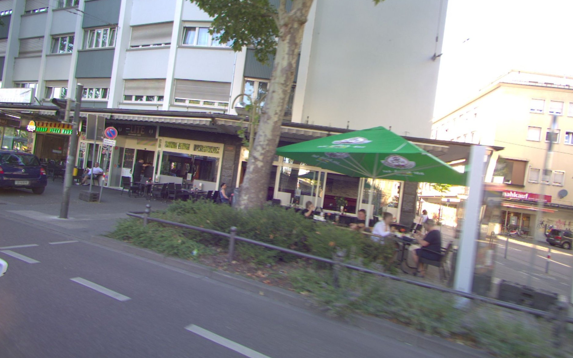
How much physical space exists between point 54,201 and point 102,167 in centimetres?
676

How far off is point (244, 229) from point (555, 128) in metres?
5.48

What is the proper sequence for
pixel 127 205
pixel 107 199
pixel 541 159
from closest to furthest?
pixel 127 205
pixel 107 199
pixel 541 159

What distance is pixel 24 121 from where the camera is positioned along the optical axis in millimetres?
19719

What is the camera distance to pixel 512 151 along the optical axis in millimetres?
32475

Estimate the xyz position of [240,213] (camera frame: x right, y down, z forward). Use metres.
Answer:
(-0.92, 0.67, 6.07)

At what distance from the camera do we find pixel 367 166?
8934 mm

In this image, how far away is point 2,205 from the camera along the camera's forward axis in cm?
901

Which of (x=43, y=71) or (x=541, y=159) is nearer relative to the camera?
(x=43, y=71)

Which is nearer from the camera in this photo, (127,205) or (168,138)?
(127,205)

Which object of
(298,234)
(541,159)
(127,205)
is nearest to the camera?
(298,234)

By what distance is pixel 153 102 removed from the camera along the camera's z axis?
17.8 metres

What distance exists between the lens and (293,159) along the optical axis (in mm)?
8491

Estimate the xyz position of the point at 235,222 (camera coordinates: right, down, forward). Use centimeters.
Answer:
(-100, 83, 590)

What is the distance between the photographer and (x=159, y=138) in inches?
588

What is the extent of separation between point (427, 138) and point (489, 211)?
29.1 feet

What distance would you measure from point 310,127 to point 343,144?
4.16m

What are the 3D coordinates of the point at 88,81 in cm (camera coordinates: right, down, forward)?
(-1118, -530, 1725)

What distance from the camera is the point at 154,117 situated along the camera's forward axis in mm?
12241

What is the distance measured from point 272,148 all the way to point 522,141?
3629cm

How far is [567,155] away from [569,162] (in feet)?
2.70

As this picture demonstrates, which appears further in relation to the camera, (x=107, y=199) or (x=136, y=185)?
(x=136, y=185)

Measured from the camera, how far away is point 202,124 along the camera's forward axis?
37.1ft
